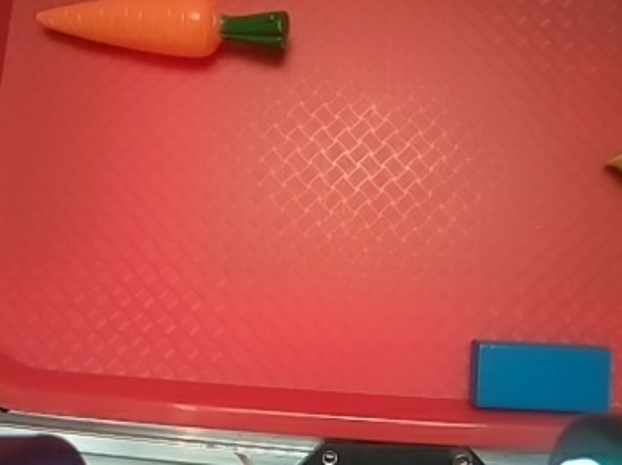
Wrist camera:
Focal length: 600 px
| nearest to cam (point [539, 444]|point [85, 96]) | point [539, 444] |
| camera range to point [356, 91] (millimeters) | 328 |
| point [267, 455] camera range (millimeters) | 305 |
| Euclidean distance point [592, 287] to point [539, 444] (millimeters) | 88 |
